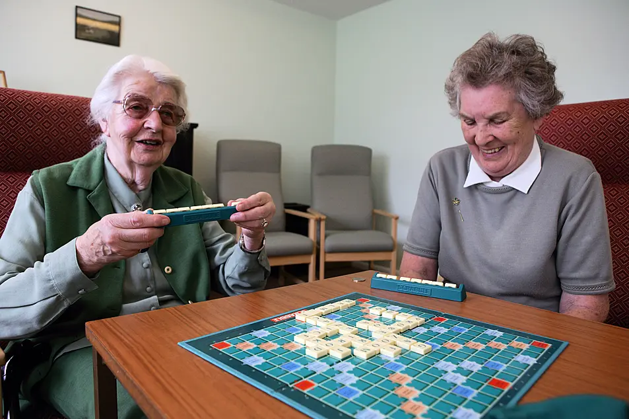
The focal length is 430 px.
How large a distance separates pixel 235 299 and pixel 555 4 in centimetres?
340

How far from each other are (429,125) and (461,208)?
9.32ft

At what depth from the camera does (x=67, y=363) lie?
1.04 m

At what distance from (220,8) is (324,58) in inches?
53.1

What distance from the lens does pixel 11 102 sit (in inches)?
59.4

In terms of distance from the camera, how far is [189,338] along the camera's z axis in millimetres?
827

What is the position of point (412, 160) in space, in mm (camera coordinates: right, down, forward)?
(974, -481, 4266)

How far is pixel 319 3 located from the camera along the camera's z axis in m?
4.46

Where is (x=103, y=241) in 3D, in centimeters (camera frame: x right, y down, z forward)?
(-48, 7, 99)

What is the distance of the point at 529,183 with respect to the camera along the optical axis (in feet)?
4.31

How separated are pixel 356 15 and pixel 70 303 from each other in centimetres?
457

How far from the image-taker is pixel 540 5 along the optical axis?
3.29 meters

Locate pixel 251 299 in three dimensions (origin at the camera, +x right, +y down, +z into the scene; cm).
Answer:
(-16, 23, 109)

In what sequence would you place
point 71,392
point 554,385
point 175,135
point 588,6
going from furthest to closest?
point 588,6
point 175,135
point 71,392
point 554,385

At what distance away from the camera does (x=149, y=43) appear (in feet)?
12.2

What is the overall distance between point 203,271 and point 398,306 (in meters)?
0.67

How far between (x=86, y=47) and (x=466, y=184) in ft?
10.8

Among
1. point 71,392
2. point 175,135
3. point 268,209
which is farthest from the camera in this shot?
point 175,135

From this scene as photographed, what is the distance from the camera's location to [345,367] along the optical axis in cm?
70

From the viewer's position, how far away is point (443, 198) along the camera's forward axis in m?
1.45

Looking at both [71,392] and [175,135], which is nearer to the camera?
[71,392]

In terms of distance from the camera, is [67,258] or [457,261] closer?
[67,258]

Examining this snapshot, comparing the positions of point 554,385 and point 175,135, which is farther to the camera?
point 175,135
